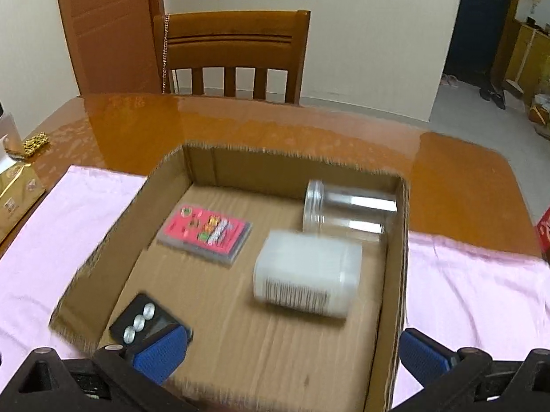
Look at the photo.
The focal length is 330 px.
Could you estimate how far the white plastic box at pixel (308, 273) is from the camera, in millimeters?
255
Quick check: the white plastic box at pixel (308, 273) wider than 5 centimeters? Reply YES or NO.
YES
